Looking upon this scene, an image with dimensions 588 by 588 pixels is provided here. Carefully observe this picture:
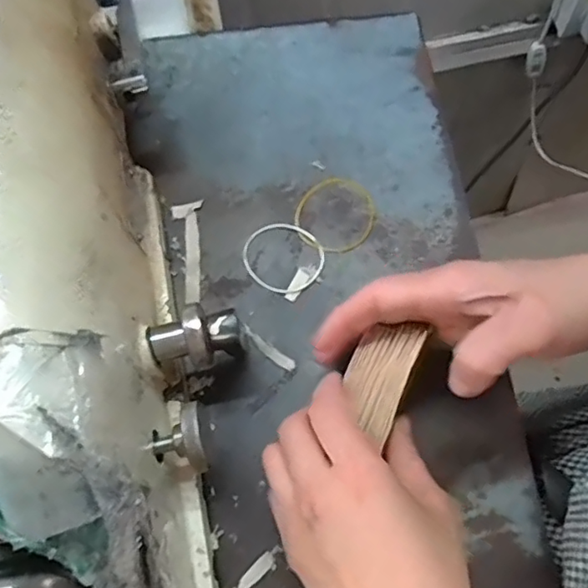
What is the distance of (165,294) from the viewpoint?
359mm

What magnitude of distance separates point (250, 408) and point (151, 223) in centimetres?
13.6

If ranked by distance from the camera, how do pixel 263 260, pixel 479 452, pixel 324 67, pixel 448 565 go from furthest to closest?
pixel 324 67 → pixel 263 260 → pixel 479 452 → pixel 448 565

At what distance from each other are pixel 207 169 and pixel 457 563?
0.959ft

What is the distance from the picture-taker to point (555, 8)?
28.35 inches

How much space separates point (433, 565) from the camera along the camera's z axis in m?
0.235

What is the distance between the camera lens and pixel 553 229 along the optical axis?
3.901 feet

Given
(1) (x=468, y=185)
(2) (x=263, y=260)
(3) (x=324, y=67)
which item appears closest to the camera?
(2) (x=263, y=260)

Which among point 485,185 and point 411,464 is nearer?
point 411,464

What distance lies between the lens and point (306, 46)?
17.28 inches

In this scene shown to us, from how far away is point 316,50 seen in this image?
434mm

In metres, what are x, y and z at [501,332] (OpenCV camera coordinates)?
(0.087, 0.016, 0.240)

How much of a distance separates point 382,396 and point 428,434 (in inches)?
2.27

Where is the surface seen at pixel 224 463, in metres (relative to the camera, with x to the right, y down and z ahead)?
(-0.041, 0.100, 0.336)

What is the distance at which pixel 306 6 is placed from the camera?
634mm

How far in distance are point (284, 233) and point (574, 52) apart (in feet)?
1.911

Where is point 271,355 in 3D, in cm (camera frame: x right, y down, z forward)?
(-1.4, 3.8, 35.2)

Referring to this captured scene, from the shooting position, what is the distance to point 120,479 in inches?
8.89

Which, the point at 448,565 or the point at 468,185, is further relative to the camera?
the point at 468,185

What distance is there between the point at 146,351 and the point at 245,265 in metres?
0.102

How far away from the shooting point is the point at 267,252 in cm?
38.1

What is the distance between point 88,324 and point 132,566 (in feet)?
0.329

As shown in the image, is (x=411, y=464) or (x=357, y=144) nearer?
(x=411, y=464)
